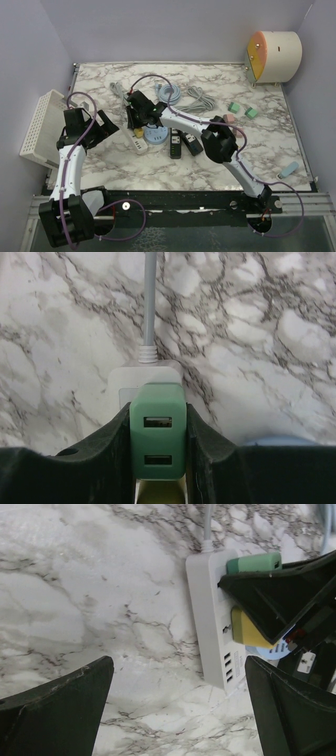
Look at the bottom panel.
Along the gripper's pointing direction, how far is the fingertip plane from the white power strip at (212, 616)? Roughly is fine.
~8 cm

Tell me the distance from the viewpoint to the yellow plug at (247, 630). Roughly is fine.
~24 cm

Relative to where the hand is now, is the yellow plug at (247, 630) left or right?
Right

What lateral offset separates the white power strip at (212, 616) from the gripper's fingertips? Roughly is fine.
3 cm right

